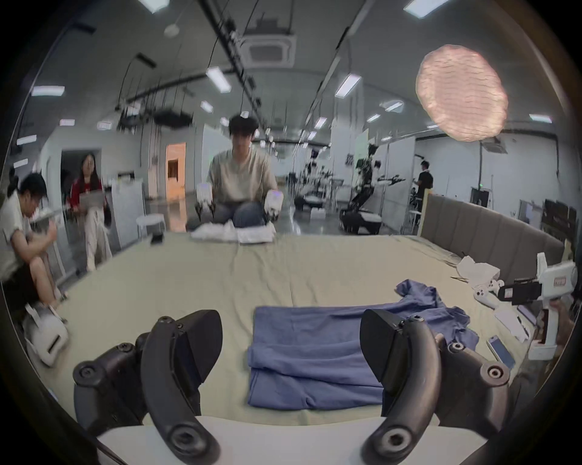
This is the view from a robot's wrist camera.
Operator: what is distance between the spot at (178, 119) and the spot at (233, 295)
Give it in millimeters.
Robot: 7414 millimeters.
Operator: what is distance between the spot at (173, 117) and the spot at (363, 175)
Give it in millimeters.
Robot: 6802 millimeters.
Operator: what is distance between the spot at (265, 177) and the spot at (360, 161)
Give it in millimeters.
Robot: 2028 millimeters.
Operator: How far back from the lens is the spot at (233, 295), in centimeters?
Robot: 47.4 centimeters.
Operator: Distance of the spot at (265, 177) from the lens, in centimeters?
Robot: 130.2 centimeters.
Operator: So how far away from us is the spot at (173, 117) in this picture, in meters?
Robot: 4.459 meters.
